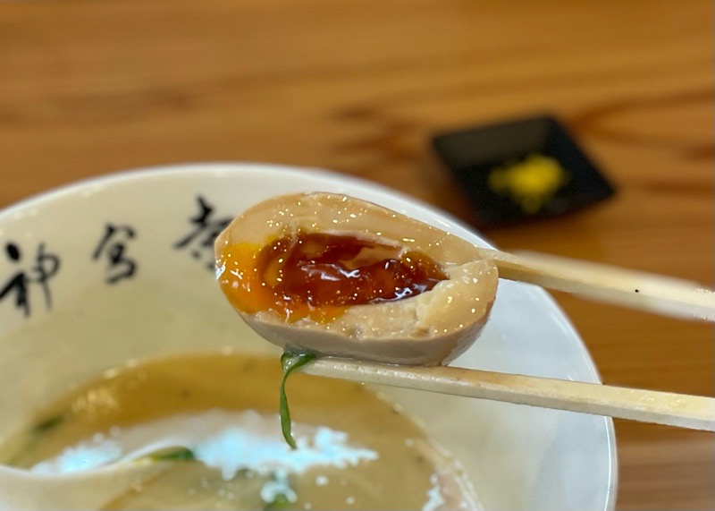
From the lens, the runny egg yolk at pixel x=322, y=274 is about 8.0 in away.
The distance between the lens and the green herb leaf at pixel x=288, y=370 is 8.0 in.
